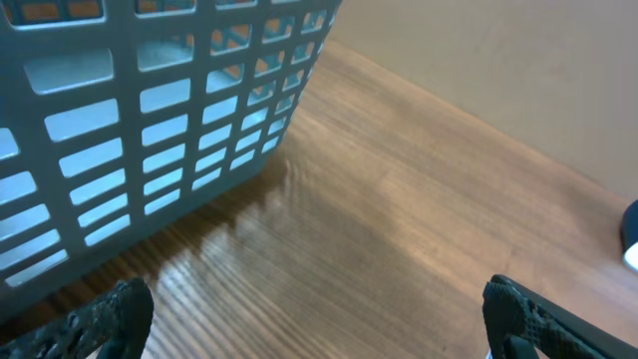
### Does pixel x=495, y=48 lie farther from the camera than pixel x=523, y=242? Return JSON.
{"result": true}

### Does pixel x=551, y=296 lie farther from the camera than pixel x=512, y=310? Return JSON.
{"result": true}

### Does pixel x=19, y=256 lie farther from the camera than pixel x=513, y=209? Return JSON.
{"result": false}

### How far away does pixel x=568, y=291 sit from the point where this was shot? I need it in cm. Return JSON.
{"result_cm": 34.1}

